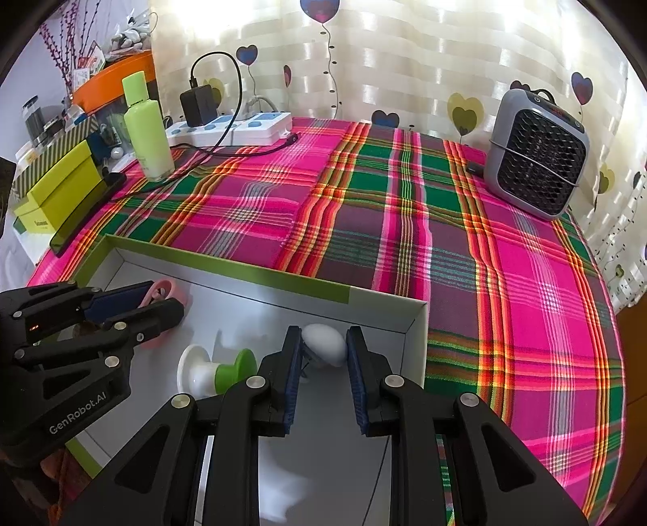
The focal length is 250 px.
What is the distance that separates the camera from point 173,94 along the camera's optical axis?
0.36 metres

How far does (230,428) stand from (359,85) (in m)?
0.43

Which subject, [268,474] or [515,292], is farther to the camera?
[515,292]

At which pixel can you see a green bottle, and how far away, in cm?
(147, 125), 20.3 cm

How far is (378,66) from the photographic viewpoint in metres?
0.28

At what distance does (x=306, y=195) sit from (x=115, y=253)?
0.18m

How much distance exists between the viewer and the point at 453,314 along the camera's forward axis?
13.9cm

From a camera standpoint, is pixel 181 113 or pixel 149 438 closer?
pixel 149 438

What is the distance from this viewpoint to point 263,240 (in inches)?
7.15

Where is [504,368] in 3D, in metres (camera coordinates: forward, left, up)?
(0.114, -0.112, -0.060)

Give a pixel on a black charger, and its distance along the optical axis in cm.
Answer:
[229,125], 26.8 cm

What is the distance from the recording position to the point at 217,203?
21.4 cm

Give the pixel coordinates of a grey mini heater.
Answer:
(533, 153)

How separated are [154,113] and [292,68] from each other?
0.802 ft

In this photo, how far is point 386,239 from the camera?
0.18 meters

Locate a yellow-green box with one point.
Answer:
(57, 190)

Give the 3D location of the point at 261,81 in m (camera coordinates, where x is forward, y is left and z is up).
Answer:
(0.365, 0.115, 0.365)

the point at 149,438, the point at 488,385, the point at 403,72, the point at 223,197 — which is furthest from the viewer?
the point at 403,72

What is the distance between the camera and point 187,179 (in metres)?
0.25

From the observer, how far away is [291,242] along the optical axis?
0.590 feet

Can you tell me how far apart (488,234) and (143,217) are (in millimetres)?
341
